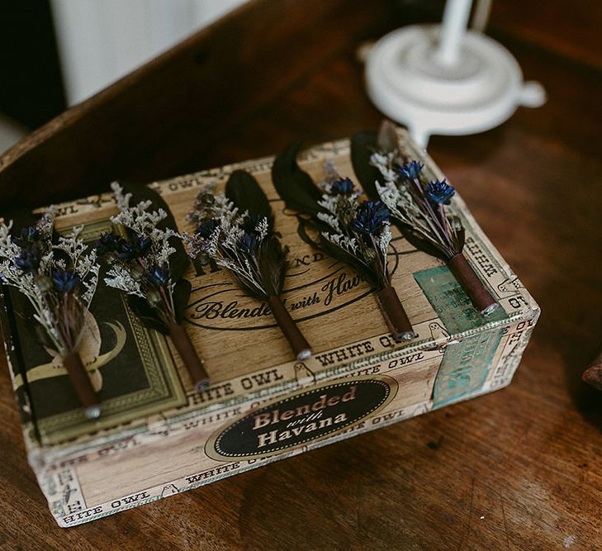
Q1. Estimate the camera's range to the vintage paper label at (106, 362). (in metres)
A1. It's 0.530 m away.

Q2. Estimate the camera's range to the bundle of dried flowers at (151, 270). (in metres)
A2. It's 0.551 m away.

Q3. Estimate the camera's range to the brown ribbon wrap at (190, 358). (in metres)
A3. It's 0.524 m away.

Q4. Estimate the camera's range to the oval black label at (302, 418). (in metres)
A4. It's 0.548 m away.

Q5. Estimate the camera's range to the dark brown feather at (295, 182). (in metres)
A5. It's 0.615 m away.

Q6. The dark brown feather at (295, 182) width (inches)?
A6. Best guess: 0.8 in.

